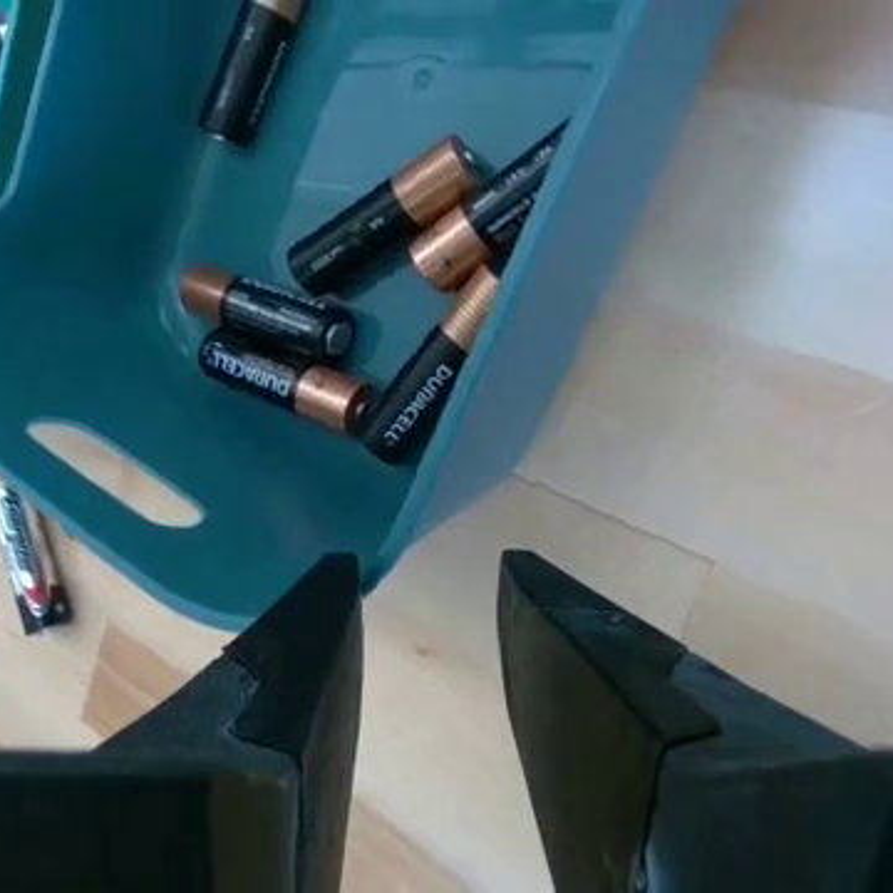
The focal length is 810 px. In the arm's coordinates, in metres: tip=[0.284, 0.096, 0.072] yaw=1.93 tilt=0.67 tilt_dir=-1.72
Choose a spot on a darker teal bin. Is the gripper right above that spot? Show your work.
Darker teal bin: at (110, 298)
Where the gripper would land: (598, 523)
Gap right in the image ≈ -0.122 m
Gap up in the image ≈ 0.054 m
Image right, in the arm's axes = (cos(yaw), sin(yaw)) = (cos(1.93), sin(1.93)) = (-0.352, 0.936)
Image up, in the arm's axes = (-sin(yaw), cos(yaw)) = (-0.936, -0.352)
Move = gap right * image right + gap up * image up = -0.122 * (-0.352, 0.936) + 0.054 * (-0.936, -0.352) = (-0.008, -0.133) m
Goal = tip + move = (0.284, 0.096) + (-0.008, -0.133) = (0.276, -0.037) m
Length of the move = sqrt((-0.008)^2 + (-0.133)^2) = 0.133 m
Lined up (within 0.02 m)? 0.133 >= 0.02, so no
